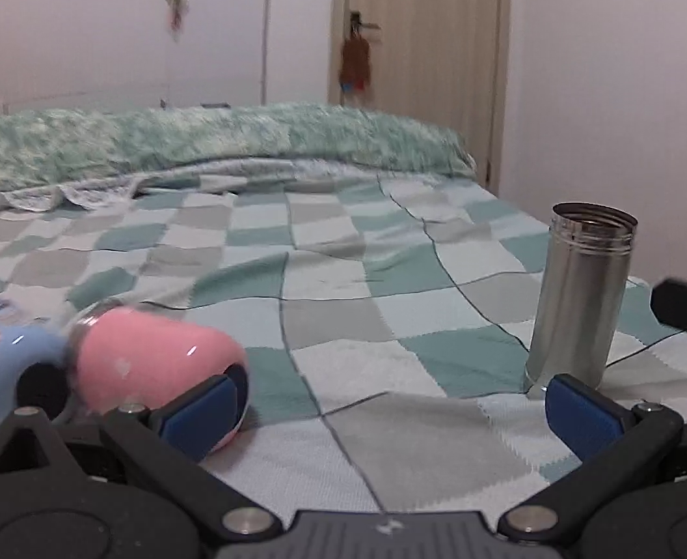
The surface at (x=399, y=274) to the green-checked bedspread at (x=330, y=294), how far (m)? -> 0.093 m
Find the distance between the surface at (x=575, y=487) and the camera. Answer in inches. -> 2.6 in
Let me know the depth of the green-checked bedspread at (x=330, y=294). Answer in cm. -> 53.6 cm
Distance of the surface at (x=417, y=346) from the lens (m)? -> 0.418 m
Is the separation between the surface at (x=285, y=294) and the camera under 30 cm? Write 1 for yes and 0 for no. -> 0
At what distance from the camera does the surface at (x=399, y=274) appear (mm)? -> 575 mm
